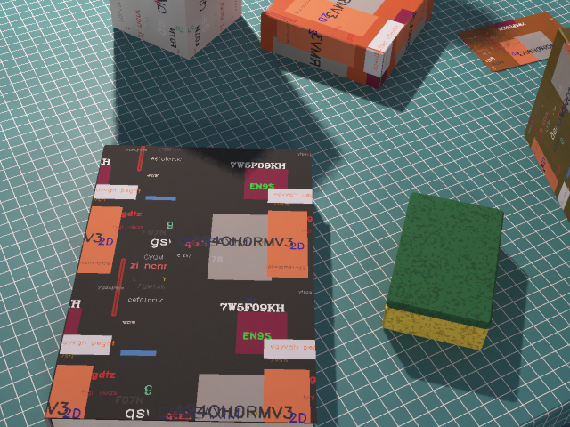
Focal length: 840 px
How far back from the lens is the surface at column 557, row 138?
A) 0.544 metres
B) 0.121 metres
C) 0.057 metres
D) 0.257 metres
A)
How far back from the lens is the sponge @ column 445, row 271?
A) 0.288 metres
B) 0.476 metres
B)
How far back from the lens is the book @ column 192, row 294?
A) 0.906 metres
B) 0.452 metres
B)
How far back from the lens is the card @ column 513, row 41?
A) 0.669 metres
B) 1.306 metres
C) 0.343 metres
A)
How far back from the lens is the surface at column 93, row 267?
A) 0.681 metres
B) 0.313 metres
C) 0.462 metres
C)
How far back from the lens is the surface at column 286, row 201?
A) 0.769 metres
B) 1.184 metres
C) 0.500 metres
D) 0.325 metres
C)
